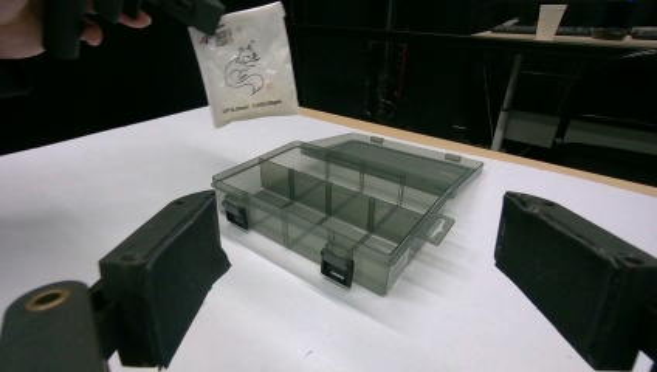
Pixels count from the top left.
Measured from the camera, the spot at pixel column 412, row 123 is 2094 mm away.
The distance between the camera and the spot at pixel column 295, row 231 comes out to 281 mm.
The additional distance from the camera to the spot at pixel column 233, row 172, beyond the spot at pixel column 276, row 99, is 79 mm.
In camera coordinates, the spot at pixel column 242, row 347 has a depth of 213 mm.
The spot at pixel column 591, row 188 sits 397 mm from the camera.
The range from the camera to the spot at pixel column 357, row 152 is 475 mm.
